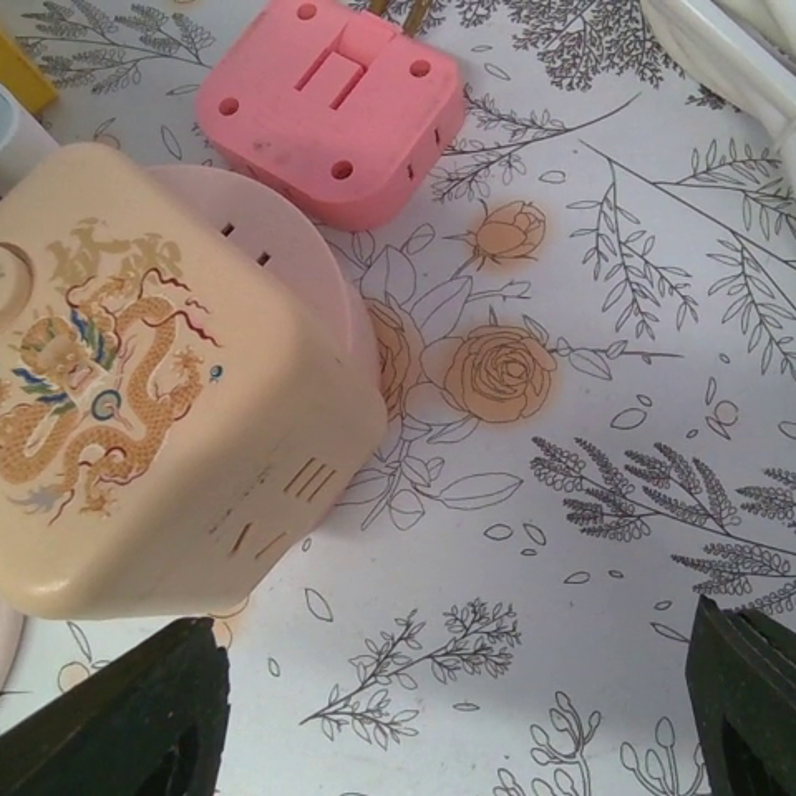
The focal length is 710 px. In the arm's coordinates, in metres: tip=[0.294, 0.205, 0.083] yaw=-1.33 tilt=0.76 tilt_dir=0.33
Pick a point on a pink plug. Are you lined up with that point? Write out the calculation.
Pink plug: pixel (329, 106)
Where the gripper would land if lowered straight down: (503, 648)
Offset right in the picture ≈ -0.042 m
Offset up in the picture ≈ 0.138 m
Picture right, in the arm's axes = (cos(yaw), sin(yaw)) = (cos(-1.33), sin(-1.33)) = (0.238, -0.971)
Picture up, in the arm's axes = (-sin(yaw), cos(yaw)) = (0.971, 0.238)
Move = offset right · picture right + offset up · picture up = -0.042 · (0.238, -0.971) + 0.138 · (0.971, 0.238) = (0.124, 0.074) m
Target = tip + move = (0.294, 0.205) + (0.124, 0.074) = (0.418, 0.279) m
Length of the move = √(0.124² + 0.074²) = 0.144 m
Lined up (within 0.02 m)? 0.144 ≥ 0.02, so no
